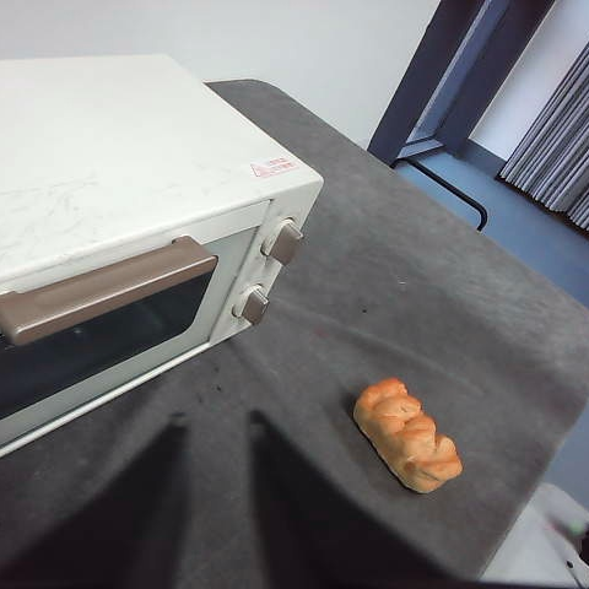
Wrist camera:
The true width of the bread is 2.2in.
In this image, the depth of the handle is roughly 10.5in.
